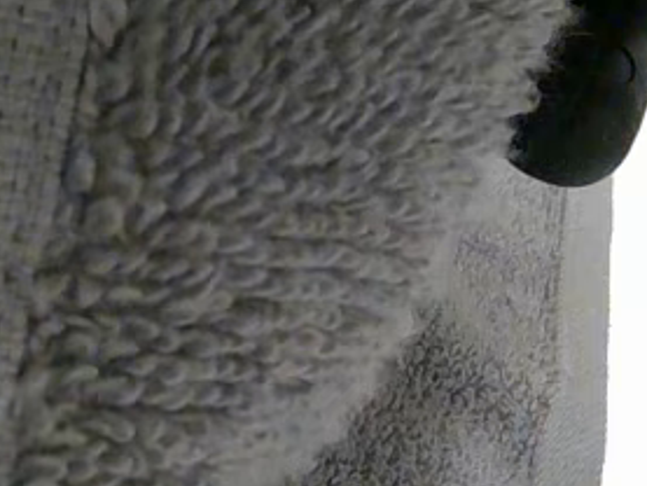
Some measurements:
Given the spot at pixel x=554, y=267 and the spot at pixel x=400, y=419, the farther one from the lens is the spot at pixel x=554, y=267.
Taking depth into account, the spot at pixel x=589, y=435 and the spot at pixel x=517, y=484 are 0.029 m apart.
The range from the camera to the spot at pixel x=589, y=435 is 0.211 m.
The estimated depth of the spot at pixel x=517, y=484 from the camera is 0.191 m.
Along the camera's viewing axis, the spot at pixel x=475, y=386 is 0.202 m out.
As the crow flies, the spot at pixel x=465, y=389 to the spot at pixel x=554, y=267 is 0.058 m.
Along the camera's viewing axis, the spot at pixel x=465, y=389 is 0.200 m out.
